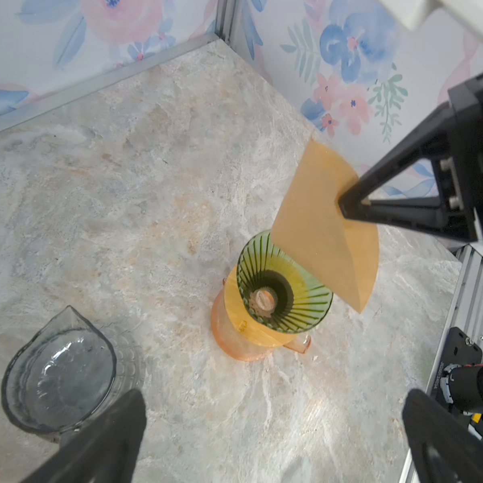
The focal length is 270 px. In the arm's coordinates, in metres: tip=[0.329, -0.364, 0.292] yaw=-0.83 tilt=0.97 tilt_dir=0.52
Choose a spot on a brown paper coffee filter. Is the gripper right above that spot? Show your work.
Brown paper coffee filter: pixel (319, 226)
Where the gripper would land: (203, 396)
Gap right in the picture ≈ 0.050 m
Gap up in the picture ≈ 0.106 m
Picture right, in the arm's axes = (cos(yaw), sin(yaw)) = (cos(-0.83), sin(-0.83)) = (0.675, -0.738)
Picture up, in the arm's axes = (-sin(yaw), cos(yaw)) = (0.738, 0.675)
Move = gap right * picture right + gap up * picture up = 0.050 * (0.675, -0.738) + 0.106 * (0.738, 0.675) = (0.112, 0.035) m
Target = tip + move = (0.329, -0.364) + (0.112, 0.035) = (0.441, -0.329) m
Distance to move = sqrt(0.112^2 + 0.035^2) = 0.117 m
Lined up (within 0.02 m)? 0.117 >= 0.02, so no
